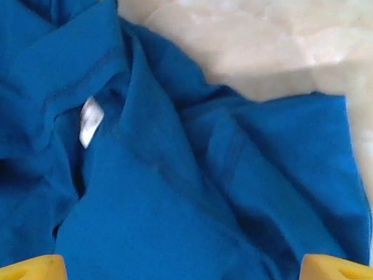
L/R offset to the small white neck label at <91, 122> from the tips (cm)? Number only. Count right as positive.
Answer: -5.9
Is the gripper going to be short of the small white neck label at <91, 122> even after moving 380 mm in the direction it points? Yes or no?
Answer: no
